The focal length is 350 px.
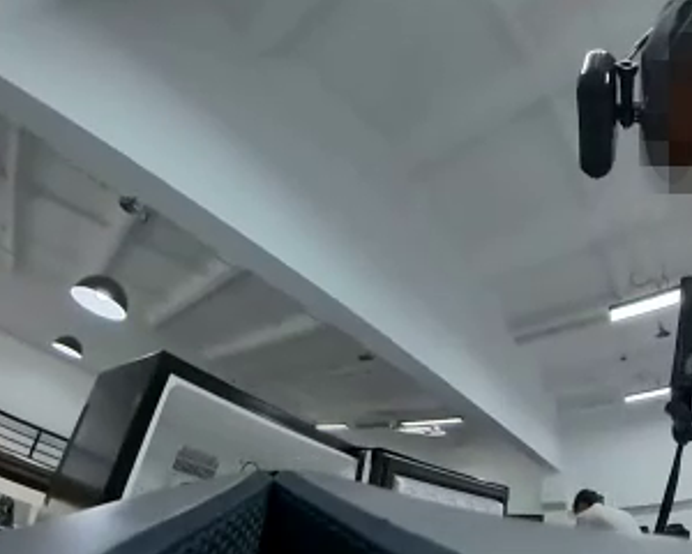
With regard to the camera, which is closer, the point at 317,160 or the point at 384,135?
the point at 317,160

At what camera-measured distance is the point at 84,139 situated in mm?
1106

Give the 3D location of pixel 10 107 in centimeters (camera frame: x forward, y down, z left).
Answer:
(94.3, -73.7, 130.8)

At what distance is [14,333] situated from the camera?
3.618m

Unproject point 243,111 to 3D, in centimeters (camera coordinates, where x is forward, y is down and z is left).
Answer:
(186.2, -96.5, 56.2)

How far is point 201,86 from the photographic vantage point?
167.7 cm

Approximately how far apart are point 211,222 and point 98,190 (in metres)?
2.467

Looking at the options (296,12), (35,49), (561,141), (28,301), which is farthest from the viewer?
(28,301)

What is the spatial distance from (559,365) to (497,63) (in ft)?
14.176

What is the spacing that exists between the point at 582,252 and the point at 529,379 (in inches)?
79.44

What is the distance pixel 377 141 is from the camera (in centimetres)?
278.0

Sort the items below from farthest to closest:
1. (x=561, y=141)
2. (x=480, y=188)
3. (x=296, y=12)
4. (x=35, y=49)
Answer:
(x=480, y=188) > (x=561, y=141) > (x=296, y=12) > (x=35, y=49)

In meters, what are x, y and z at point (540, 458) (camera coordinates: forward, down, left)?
(4.237, 2.384, -2.743)

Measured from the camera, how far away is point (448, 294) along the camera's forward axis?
10.438 ft

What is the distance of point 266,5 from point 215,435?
252.5cm

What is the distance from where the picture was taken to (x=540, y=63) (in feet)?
7.061

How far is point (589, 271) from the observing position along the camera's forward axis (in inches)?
141.45

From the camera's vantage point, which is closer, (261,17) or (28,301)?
(261,17)

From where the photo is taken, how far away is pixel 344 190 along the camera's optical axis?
2382mm

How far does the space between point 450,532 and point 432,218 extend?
3376 millimetres

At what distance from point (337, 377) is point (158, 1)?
506.3cm

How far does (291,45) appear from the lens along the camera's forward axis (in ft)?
7.148

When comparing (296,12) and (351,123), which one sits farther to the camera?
(351,123)
